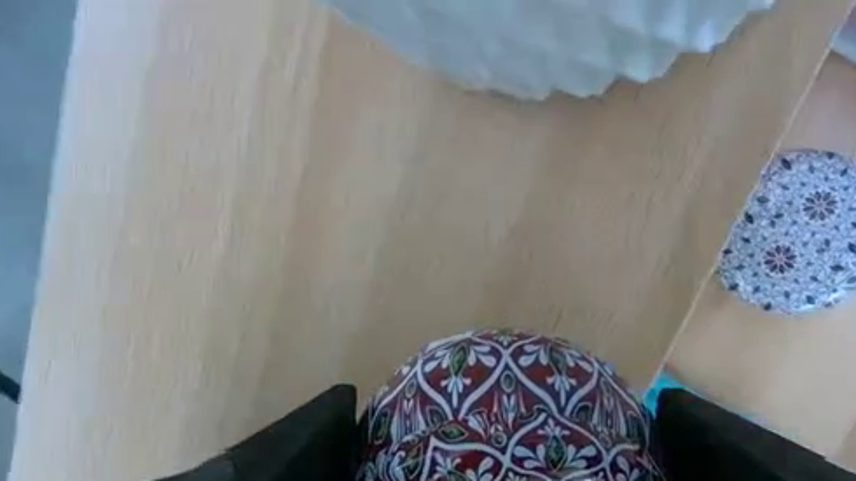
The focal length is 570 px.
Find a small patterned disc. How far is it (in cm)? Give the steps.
Location: (806, 233)
Endpoints: (772, 310), (852, 161)
Span in the image = √((852 − 772)² + (310 − 161)²) = 169 px
Real span ≈ 6.4 cm
Distance from the camera = focal length × real span ÷ span in the image = 570 × 6.4 ÷ 169 = 21.6 cm
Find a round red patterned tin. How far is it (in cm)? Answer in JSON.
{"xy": [505, 478], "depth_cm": 8.0}
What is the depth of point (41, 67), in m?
1.27
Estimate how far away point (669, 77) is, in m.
0.13
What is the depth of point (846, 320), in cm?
24.5
